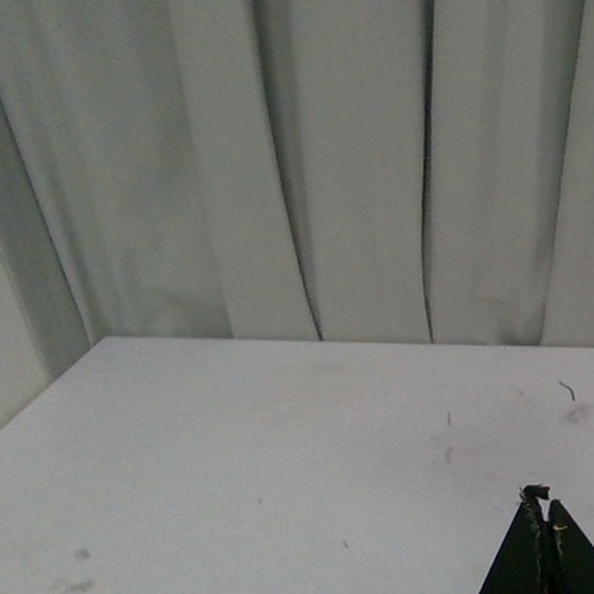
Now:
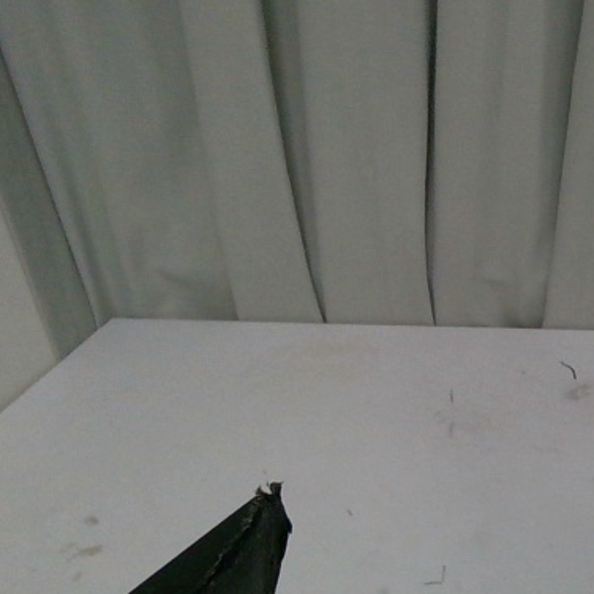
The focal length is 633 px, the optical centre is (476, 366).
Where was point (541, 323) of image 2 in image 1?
[539, 341]
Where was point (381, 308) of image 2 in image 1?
[377, 326]
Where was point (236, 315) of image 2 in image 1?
[230, 333]
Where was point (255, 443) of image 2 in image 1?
[249, 469]
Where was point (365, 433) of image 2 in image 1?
[361, 458]
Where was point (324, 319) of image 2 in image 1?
[320, 338]
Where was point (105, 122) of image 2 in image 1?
[95, 141]
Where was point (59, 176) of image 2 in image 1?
[49, 194]
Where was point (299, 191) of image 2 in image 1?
[294, 210]
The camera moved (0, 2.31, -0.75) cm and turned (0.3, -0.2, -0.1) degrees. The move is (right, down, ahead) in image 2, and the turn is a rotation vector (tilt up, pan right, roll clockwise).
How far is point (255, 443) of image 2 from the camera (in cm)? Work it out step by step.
Match in image 1: (249, 469)
Lens distortion: small
With the camera's turn undone = (249, 469) rotated by (-0.3, 0.2, 0.1) degrees = (251, 472)
Disparity in y = 472 - 443 = 29 px
Pixels from centre = 472 - 366 = 106 px
Depth = (focal length * move down - pixels from centre * move ahead) / disparity = (633 * 2.31 - 106 * (-0.75)) / 29 = (1462.23 - (-79.5)) / 29 = 1541.73 / 29 = 53.2 cm
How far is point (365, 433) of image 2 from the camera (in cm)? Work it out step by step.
Match in image 1: (361, 458)
Lens distortion: small
With the camera's turn undone = (361, 458) rotated by (-0.3, 0.2, 0.1) degrees = (363, 461)
Disparity in y = 461 - 433 = 28 px
Pixels from centre = 461 - 366 = 95 px
Depth = (focal length * move down - pixels from centre * move ahead) / disparity = (633 * 2.31 - 95 * (-0.75)) / 28 = (1462.23 - (-71.25)) / 28 = 1533.48 / 28 = 54.8 cm
